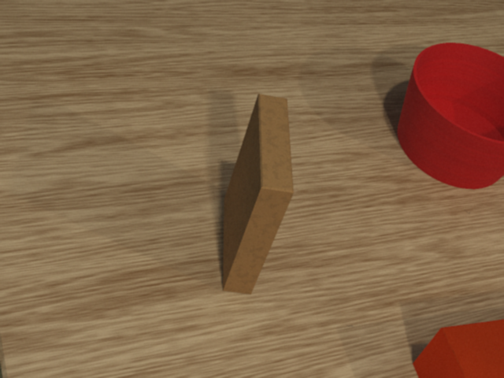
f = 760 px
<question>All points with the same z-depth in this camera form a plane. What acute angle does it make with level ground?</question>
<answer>44°.</answer>
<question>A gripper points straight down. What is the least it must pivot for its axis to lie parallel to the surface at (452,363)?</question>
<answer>0°.</answer>
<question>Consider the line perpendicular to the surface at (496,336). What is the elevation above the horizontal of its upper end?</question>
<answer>90°.</answer>
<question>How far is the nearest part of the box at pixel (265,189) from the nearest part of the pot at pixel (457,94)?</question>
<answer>12.3 centimetres.</answer>
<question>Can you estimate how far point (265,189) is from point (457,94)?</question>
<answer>26.8 centimetres.</answer>
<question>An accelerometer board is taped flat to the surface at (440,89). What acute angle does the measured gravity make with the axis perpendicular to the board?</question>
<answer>79°.</answer>
